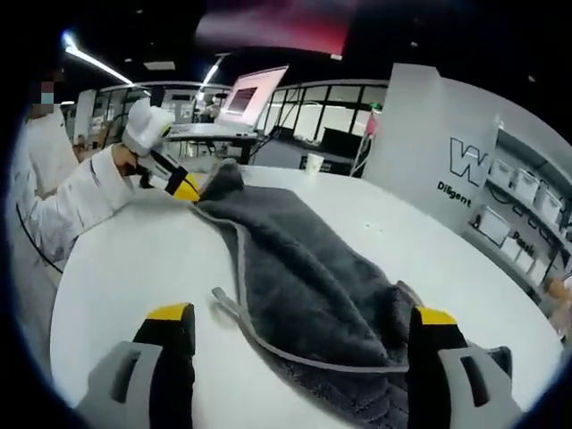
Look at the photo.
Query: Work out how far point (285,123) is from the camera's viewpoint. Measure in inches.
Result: Around 202.8 inches.
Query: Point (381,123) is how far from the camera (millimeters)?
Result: Around 2334 millimeters.
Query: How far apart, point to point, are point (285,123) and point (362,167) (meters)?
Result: Around 3.519 meters.
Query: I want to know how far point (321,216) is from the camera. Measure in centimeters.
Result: Around 41.7 centimeters.
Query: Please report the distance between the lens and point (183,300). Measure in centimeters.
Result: Around 15.4 centimeters.
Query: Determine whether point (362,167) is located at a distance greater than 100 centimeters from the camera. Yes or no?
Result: Yes.
